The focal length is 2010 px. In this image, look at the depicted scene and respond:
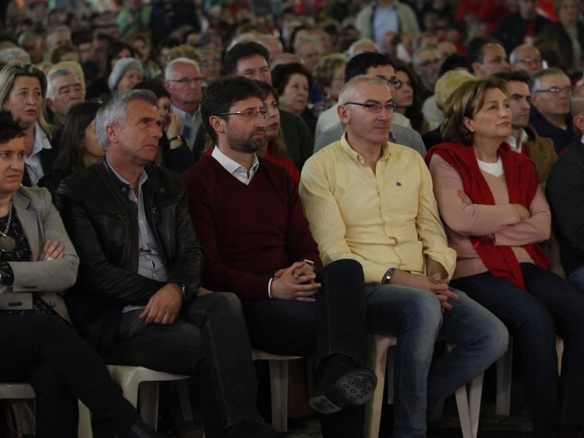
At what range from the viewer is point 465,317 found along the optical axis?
8407 millimetres

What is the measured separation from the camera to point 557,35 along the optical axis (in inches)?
871

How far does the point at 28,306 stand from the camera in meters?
7.46

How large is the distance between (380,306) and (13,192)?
1.60m

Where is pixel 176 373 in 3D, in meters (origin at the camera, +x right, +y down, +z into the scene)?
(-0.44, 0.59, 7.63)

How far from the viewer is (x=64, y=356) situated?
7104mm

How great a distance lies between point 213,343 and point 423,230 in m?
1.90

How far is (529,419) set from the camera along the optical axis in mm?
9205

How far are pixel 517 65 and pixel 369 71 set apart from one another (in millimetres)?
4724

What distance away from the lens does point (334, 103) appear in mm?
13352

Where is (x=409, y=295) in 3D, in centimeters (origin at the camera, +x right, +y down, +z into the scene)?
(48, 31, 819)

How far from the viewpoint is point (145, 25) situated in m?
26.6

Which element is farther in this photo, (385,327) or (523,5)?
(523,5)

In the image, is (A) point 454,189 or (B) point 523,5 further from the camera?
(B) point 523,5

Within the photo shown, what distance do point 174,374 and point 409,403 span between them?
3.21 ft

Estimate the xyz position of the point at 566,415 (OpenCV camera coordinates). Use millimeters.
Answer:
(1146, 820, 8408)

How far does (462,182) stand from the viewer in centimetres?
934

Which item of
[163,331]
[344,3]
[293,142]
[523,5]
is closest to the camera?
[163,331]

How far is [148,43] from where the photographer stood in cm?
2061

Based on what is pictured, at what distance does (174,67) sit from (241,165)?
4.55 meters

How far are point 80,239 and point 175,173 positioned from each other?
0.74 m

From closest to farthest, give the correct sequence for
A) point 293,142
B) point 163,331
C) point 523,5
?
point 163,331 < point 293,142 < point 523,5
